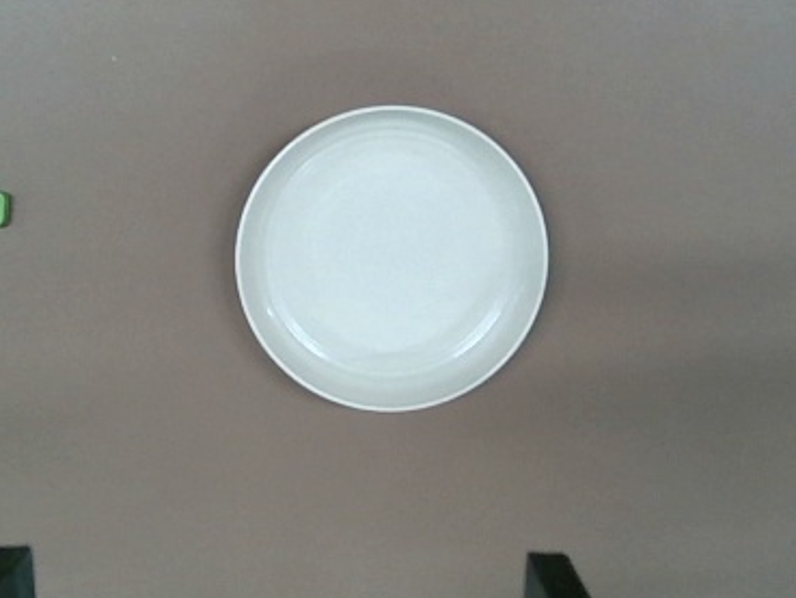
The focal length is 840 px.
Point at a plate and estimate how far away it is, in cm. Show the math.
Position in the image: (391, 240)
Endpoints: (236, 259), (546, 259)
Apparent size = 546 - 236 = 310 px
Physical size ≈ 19.8 cm
Distance = focal length · physical size / apparent size = 840 · 19.8 / 310 = 53.7 cm
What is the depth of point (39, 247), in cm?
55.4
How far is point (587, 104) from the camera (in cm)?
53.1
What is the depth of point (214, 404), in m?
0.58
